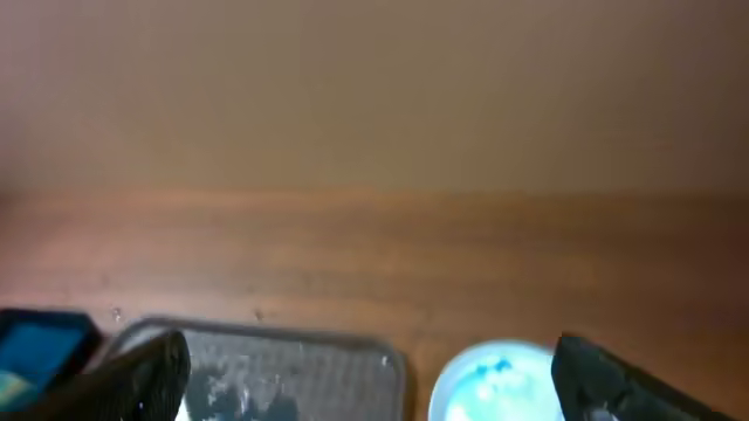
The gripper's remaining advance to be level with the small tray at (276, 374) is 264 mm.
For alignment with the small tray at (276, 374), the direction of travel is left.
